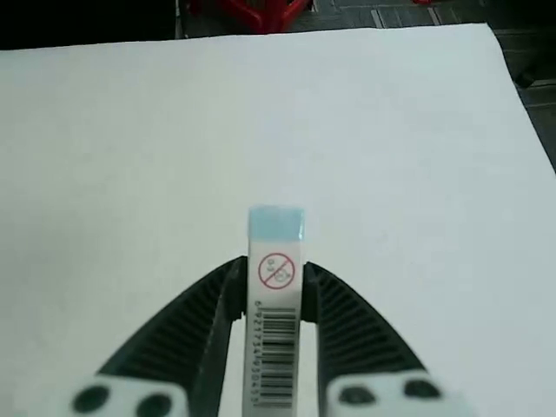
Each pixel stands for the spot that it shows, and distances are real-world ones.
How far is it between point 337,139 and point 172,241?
18.4 cm

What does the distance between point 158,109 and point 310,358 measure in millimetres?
257

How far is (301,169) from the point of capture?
37.0 cm

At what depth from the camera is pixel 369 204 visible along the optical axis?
1.230 ft

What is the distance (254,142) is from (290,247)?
0.854 ft

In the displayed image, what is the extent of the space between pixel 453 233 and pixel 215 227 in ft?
0.751

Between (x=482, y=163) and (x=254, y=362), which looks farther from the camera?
(x=482, y=163)

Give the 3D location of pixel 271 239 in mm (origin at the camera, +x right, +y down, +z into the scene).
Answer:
(-5, 9, 121)

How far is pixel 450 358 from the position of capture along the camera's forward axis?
35.0 cm

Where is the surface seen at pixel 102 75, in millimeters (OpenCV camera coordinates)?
(-168, -122, 358)

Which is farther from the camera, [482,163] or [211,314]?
[482,163]

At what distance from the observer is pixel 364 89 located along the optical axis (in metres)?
0.407

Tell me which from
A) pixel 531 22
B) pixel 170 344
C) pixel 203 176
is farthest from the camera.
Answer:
pixel 531 22

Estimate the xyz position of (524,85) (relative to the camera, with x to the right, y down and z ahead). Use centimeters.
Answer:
(82.2, -42.8, 136.2)

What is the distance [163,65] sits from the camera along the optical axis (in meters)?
0.371

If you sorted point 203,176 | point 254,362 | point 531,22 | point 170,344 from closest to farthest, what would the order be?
point 170,344 → point 254,362 → point 203,176 → point 531,22

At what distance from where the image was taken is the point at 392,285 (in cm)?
35.8

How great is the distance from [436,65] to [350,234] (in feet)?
0.723

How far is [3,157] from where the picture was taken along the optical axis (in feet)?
1.063

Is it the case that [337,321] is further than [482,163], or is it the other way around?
[482,163]

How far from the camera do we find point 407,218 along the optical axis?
378 millimetres

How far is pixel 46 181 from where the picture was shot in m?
0.325

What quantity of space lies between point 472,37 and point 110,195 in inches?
16.61
